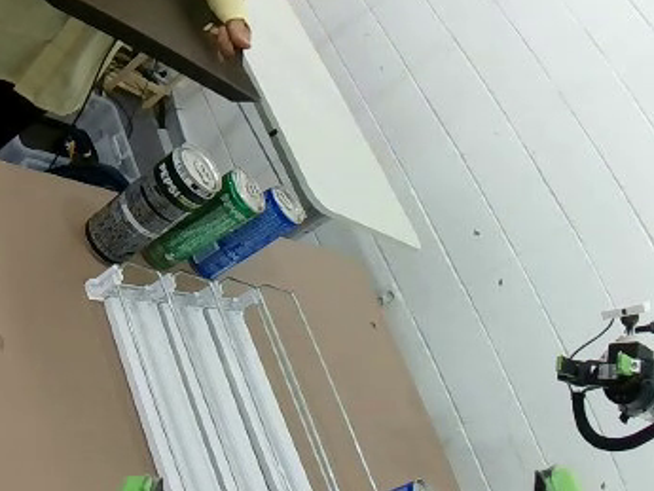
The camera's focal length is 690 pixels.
What depth does the camera see the spot at pixel (300, 57) at (m)? Answer: 1.74m
Which has the larger depth value, the spot at pixel (463, 131) or the spot at pixel (558, 406)? Answer: the spot at pixel (463, 131)
I'd like the distance from the camera to the spot at pixel (493, 31). [m] Answer: 2.22m
What's the depth to the spot at pixel (16, 389) (m)? Answer: 0.47m
The spot at pixel (620, 95) closer than the spot at pixel (116, 387)? True or false? Answer: false
